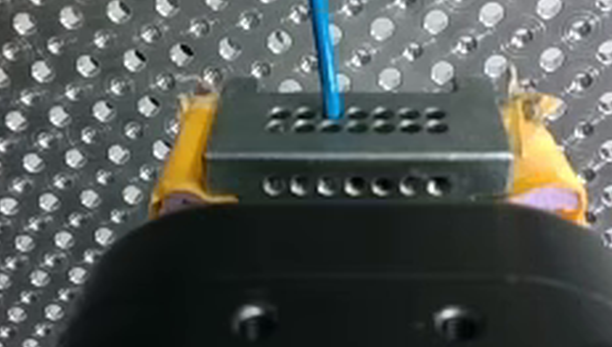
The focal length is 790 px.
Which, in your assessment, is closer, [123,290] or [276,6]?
[123,290]

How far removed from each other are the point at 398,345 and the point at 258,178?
0.146 ft

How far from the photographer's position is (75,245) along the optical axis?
370 mm

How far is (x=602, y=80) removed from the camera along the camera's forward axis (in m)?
0.290

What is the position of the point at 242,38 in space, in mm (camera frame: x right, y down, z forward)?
(-24, -52, 306)

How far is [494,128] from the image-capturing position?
113mm

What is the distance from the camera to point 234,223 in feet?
0.303

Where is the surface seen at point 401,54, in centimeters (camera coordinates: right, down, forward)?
(3.6, -4.5, 29.8)

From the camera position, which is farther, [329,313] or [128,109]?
[128,109]

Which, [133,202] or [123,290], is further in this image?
[133,202]

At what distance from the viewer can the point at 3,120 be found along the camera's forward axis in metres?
0.343

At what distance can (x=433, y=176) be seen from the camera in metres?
0.111

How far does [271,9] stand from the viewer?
29.9 cm

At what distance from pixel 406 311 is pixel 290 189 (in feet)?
0.130

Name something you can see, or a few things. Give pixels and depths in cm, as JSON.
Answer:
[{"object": "connector", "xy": [356, 152], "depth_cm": 11.1}]

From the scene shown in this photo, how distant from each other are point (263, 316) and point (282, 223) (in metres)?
0.014

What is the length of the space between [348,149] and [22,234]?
0.296m

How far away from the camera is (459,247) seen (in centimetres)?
8.7
